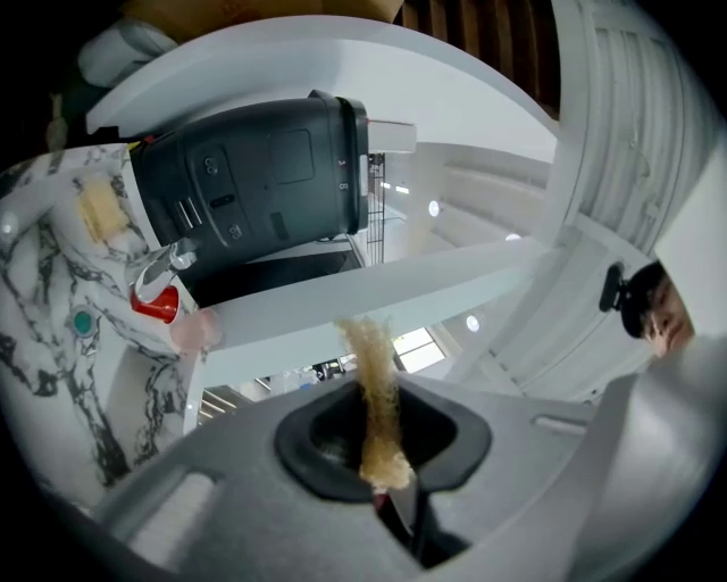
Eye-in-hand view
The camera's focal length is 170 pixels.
[INFO] the spot at pixel <335, 211> depth from viewpoint: 63.2 cm
[INFO] the spot at pixel <512, 222> distance to camera: 385.0 cm
[INFO] camera-to-spot at pixel <493, 180> distance: 389.8 cm
[INFO] the spot at pixel <460, 249> to the spot at pixel <512, 222> dist: 490.1 cm
[INFO] the spot at pixel <529, 258> distance from viewpoint: 82.5 cm
[INFO] the spot at pixel <282, 290> or the spot at pixel <239, 174> farther away: The spot at pixel <282, 290>
[INFO] the spot at pixel <460, 249> distance from lens: 87.0 cm
[INFO] the spot at pixel <529, 258> → the spot at pixel <335, 211> length: 113.8 cm
